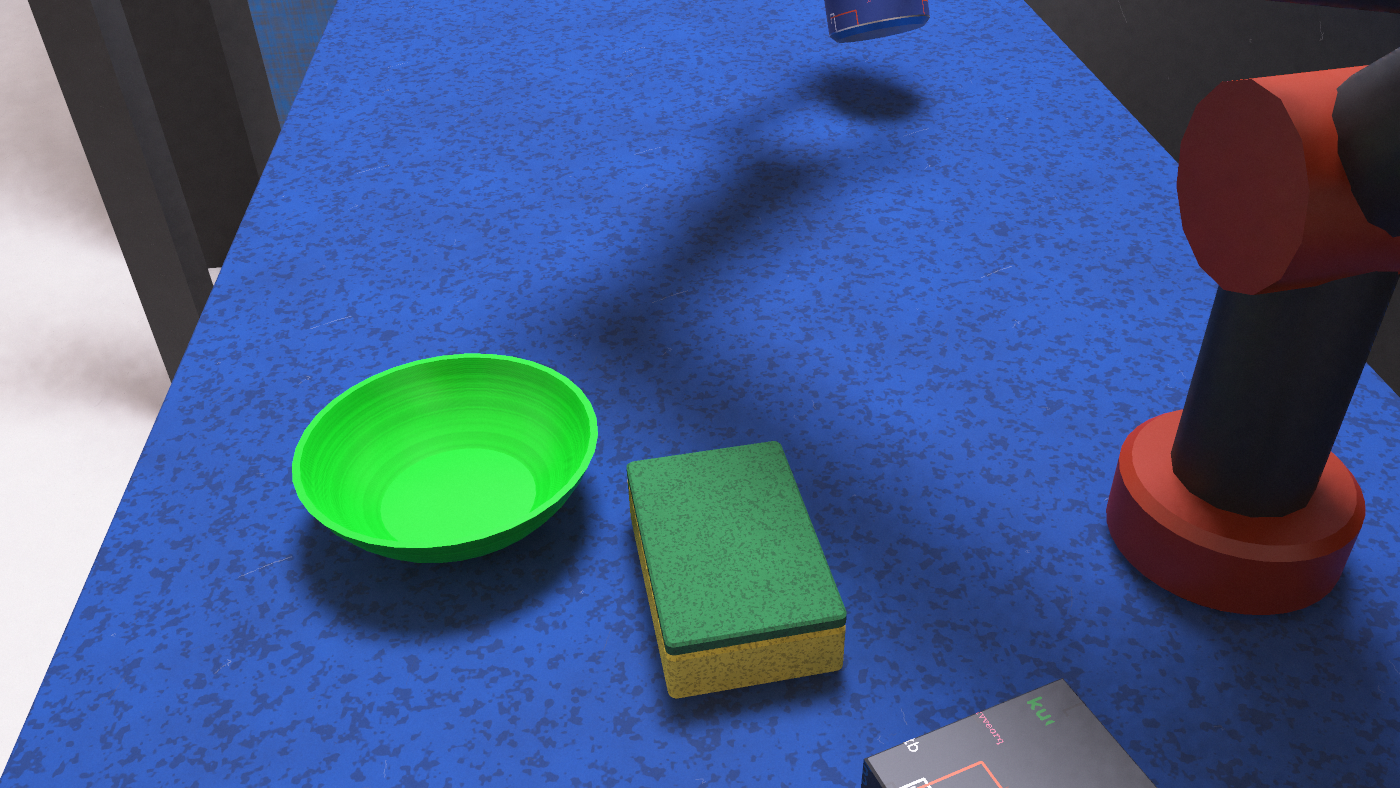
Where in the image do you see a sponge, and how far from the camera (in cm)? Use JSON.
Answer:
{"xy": [733, 570], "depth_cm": 41.2}

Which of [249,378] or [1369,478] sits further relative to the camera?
[249,378]

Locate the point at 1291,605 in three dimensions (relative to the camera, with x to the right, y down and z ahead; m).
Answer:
(0.212, 0.076, 0.421)

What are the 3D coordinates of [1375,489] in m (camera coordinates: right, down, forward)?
(0.276, 0.039, 0.479)

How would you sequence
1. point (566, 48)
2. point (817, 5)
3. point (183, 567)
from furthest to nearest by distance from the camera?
1. point (817, 5)
2. point (566, 48)
3. point (183, 567)

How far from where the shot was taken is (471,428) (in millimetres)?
511

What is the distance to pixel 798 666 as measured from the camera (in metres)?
0.404

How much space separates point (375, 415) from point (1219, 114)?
342 millimetres

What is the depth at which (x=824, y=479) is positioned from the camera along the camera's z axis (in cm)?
49.3

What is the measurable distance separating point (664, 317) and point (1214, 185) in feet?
0.947

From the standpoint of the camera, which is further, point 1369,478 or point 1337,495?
point 1369,478

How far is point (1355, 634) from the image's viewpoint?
419 mm

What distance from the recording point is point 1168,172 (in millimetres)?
704

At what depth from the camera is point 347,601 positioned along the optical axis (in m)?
0.445

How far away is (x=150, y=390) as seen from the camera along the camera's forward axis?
6.348ft

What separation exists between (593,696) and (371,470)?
0.491 ft

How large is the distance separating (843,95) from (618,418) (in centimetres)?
37.7

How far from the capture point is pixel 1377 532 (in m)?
0.460
